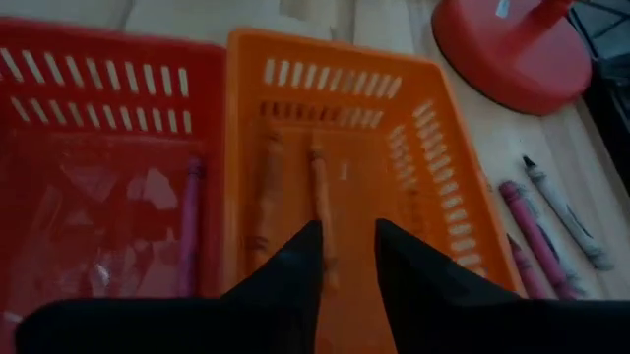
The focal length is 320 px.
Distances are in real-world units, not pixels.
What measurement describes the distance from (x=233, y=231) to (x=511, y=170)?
0.214 metres

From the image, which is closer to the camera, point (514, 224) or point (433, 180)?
point (433, 180)

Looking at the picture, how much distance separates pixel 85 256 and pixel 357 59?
0.156m

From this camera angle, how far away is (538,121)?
267 millimetres

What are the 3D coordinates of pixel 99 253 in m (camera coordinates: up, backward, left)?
(-0.033, -0.138, 0.096)

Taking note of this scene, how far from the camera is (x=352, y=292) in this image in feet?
0.525

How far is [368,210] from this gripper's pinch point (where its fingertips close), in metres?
0.075

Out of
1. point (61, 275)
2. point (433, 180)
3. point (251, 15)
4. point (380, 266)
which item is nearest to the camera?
point (380, 266)

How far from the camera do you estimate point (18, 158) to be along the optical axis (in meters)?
0.145

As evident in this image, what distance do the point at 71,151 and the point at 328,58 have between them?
134 mm

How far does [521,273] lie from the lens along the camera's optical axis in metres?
0.192

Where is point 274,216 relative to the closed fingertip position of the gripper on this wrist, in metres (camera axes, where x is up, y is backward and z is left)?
(-0.001, -0.058, 0.034)

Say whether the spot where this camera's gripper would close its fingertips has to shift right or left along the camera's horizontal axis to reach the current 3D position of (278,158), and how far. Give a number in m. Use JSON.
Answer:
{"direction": "left", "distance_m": 0.034}

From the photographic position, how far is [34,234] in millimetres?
135

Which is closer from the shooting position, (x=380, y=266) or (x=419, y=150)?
(x=380, y=266)

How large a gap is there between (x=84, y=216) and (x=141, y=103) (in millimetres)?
58

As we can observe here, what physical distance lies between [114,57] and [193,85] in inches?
1.25

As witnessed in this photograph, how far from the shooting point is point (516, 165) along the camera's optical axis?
0.775ft

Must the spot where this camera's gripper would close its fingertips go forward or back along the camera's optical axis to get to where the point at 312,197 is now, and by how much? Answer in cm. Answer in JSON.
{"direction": "forward", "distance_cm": 6.9}

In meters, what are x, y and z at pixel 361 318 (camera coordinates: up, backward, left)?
(-0.068, -0.156, -0.021)

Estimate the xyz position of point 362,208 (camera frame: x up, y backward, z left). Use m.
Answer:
(-0.017, -0.182, -0.025)

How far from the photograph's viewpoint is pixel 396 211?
0.609ft

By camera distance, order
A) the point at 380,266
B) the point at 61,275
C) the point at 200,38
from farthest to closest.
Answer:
the point at 200,38 → the point at 61,275 → the point at 380,266

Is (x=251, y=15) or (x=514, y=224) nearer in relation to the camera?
(x=514, y=224)

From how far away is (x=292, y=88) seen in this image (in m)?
0.171

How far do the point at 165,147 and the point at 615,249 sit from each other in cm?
30.8

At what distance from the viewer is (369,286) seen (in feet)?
0.536
